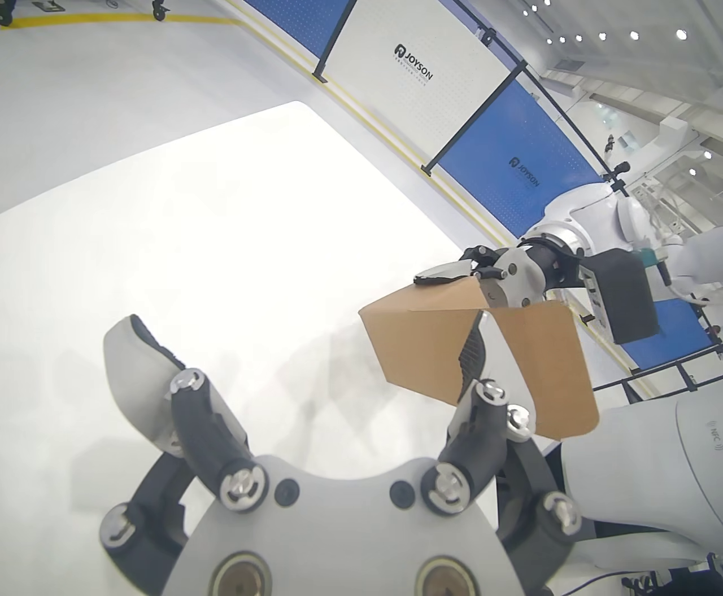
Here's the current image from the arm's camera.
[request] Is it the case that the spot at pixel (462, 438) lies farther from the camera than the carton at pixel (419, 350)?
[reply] No
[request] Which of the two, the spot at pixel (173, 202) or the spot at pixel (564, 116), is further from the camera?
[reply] spot at pixel (564, 116)
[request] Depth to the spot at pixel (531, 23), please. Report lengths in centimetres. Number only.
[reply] 455.9
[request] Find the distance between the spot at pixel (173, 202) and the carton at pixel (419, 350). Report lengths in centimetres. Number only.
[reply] 28.5
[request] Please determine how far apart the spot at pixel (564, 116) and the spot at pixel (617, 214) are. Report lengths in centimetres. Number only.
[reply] 285.6
